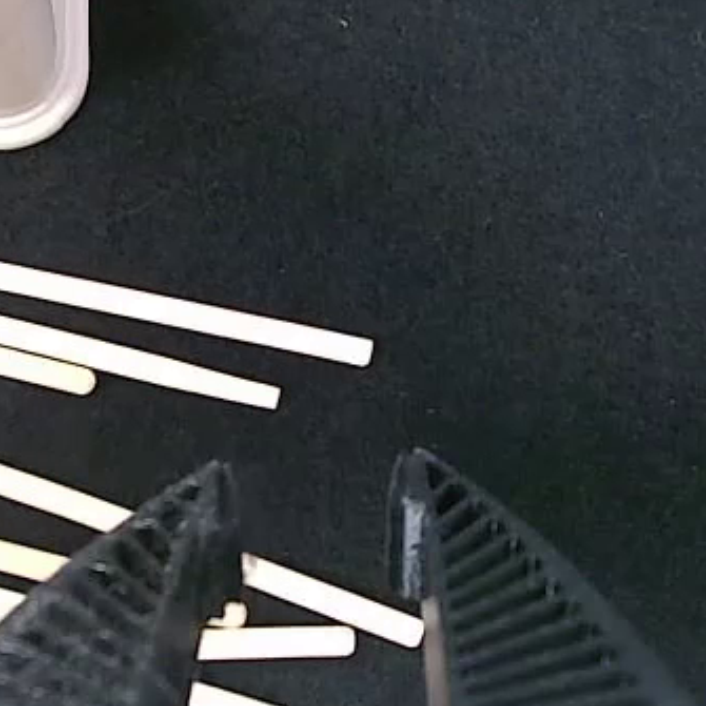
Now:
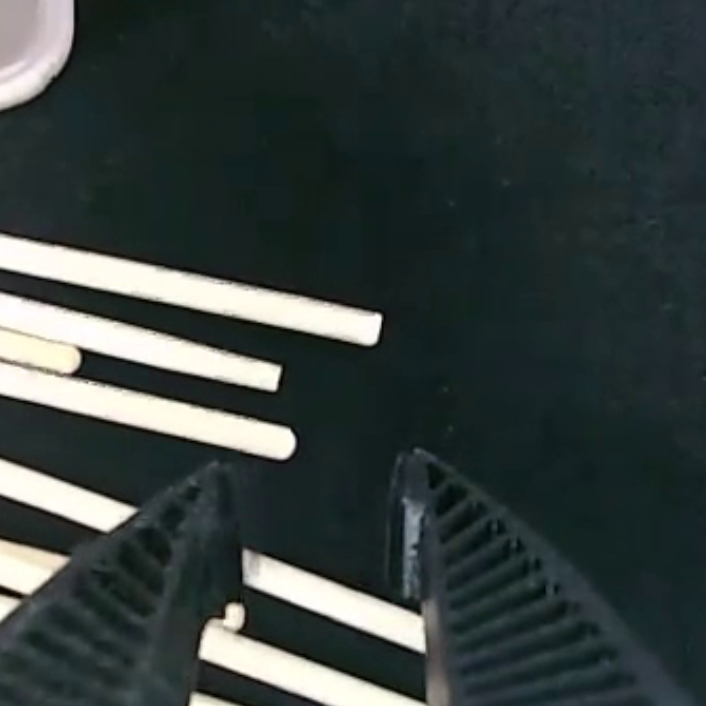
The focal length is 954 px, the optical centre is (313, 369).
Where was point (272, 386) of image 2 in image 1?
[272, 405]
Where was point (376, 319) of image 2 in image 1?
[367, 344]
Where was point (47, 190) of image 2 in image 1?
[63, 223]
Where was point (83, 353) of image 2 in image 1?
[96, 373]
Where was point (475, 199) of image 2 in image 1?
[459, 233]
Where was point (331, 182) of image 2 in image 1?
[327, 216]
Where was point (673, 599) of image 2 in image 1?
[640, 605]
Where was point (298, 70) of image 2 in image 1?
[296, 113]
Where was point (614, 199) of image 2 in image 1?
[588, 233]
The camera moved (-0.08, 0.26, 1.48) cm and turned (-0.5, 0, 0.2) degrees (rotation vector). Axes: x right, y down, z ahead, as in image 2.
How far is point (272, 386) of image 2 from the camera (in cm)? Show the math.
Same point in image 1: (272, 405)
Lens distortion: small
Corrected for the turn = (272, 405) rotated by (0.5, 0, -0.2) degrees = (272, 397)
Shift in y = 397 - 386 = 11 px
Pixels from centre = 397 - 369 = 28 px
Depth = (focal length × move down - pixels from centre × move ahead) / shift = (954 × 0.26 - 28 × 1.48) / 11 = (248.04 - 41.44) / 11 = 206.6 / 11 = 18.8 cm
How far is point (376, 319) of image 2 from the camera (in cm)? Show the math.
Same point in image 1: (367, 344)
Lens distortion: small
Corrected for the turn = (367, 344) rotated by (0.5, 0, -0.2) degrees = (367, 335)
Shift in y = 335 - 319 = 16 px
Pixels from centre = 335 - 369 = -34 px
Depth = (focal length × move down - pixels from centre × move ahead) / shift = (954 × 0.26 - (-34) × 1.48) / 16 = (248.04 - (-50.32)) / 16 = 298.36 / 16 = 18.6 cm
